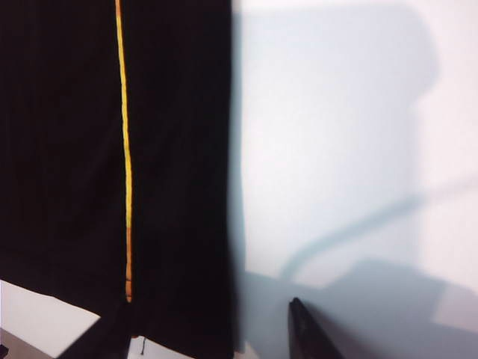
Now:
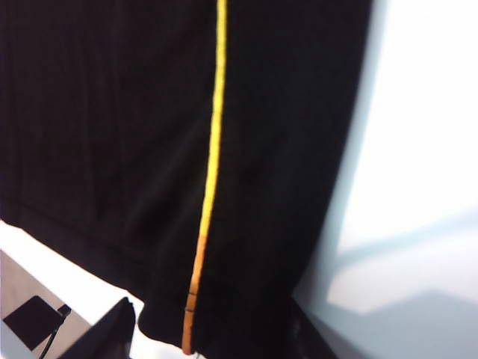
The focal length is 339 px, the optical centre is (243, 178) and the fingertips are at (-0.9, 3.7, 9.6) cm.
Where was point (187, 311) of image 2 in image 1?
[127, 297]
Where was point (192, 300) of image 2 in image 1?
[128, 285]
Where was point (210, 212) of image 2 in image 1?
[131, 205]
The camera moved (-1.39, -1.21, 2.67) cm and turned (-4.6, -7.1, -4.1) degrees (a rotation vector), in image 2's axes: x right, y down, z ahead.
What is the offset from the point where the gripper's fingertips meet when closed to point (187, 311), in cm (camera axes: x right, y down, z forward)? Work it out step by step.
Same point in image 1: (127, 297)
Lens distortion: small
Without the rotation = (127, 297) rotated by (4.6, 7.1, 4.1) degrees = (168, 257)
Parallax in y = 257 - 311 = -54 px
Pixels from centre = 257 - 178 = 79 px
Depth = (focal length × move down - pixels from centre × move ahead) / parallax = (339 × (-1.21) - 79 × 2.67) / (-54) = (-410.19 - 210.93) / (-54) = -621.12 / (-54) = 11.5 cm
Right of the camera = (x - centre x) × depth / focal length = (187 - 243) × 11.5 / 339 = -1.9 cm
Down from the camera = (y - centre y) × depth / focal length = (311 - 178) × 11.5 / 339 = 4.5 cm
From the fingertips = (right, down, depth) - fingertips = (-1.9, 4.5, 11.5) - (-0.9, 3.7, 9.6) = (-1.0, 0.8, 1.9) cm
Would the fingertips close on that exact spot? maybe
